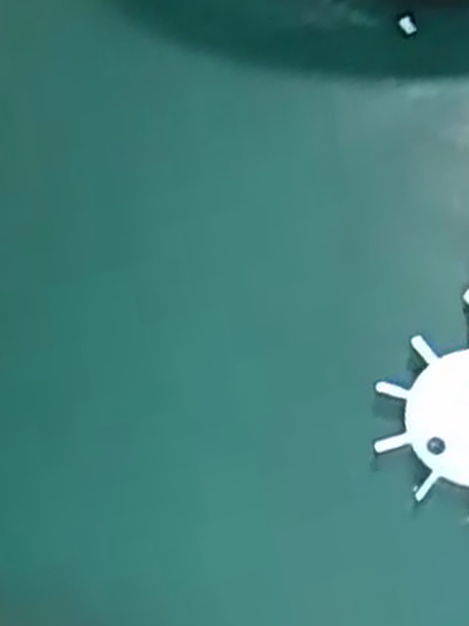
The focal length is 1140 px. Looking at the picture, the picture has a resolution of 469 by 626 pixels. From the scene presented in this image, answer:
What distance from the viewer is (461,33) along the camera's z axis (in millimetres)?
269

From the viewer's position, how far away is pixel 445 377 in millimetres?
231

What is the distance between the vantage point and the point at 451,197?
286mm

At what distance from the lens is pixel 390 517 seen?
22.9cm

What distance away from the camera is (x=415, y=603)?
225 millimetres

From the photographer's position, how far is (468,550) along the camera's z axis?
0.729 feet

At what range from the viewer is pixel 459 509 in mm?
223

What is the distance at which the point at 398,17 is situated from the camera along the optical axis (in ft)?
0.89
